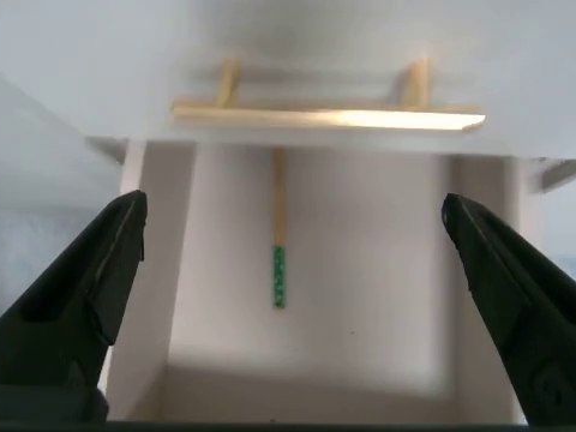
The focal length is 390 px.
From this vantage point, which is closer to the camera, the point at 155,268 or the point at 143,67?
the point at 143,67

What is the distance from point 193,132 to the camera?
263 millimetres

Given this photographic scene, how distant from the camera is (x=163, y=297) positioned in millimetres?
394

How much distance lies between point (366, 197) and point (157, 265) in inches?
9.28

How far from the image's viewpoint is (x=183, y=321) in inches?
17.22

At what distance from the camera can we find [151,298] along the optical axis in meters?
0.368

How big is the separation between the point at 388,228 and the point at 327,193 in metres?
0.078

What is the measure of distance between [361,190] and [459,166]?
108mm

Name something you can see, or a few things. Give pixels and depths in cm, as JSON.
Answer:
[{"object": "chopsticks", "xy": [276, 240], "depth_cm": 44.3}, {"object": "brass handle", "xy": [330, 117], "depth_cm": 21.0}]

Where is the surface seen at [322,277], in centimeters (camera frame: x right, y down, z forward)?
(3.8, 7.0, 44.6)

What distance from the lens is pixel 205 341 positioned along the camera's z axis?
0.437 m

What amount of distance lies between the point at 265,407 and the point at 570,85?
396mm

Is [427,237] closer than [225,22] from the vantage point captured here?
No

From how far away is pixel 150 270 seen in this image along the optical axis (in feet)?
1.185

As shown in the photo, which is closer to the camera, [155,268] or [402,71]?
[402,71]

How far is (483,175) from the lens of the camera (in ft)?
1.251

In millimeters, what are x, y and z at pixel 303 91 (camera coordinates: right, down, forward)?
(7, -64, 200)

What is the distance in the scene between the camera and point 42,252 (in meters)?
0.859
